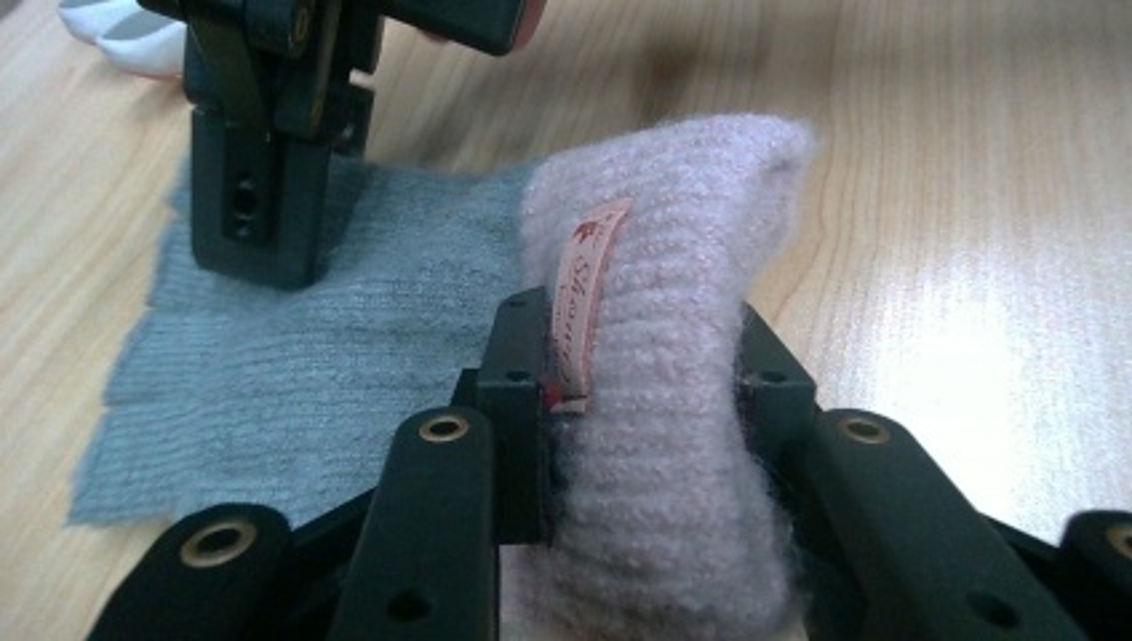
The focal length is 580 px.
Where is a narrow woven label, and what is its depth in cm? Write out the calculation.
Position in the image: (583, 260)
Edge pixels: (556, 410), (601, 207)
Span in pixels = √((601 − 556)² + (410 − 207)²) = 208 px
Physical span ≈ 3.4 cm
Distance = focal length × physical span / span in pixels = 580 × 3.4 / 208 = 9.5 cm
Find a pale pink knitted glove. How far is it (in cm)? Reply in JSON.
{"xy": [663, 567], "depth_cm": 7.3}
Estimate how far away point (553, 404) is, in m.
0.088
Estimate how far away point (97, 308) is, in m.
0.169
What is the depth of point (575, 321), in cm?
8.8
